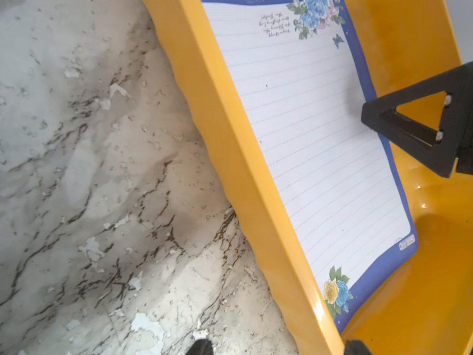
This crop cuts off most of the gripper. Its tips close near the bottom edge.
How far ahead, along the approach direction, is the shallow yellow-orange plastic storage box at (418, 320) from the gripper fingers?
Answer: That'd be 8.4 centimetres.
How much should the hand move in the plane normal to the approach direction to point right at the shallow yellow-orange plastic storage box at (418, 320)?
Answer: Move the gripper 11.2 centimetres right and 8.6 centimetres down.
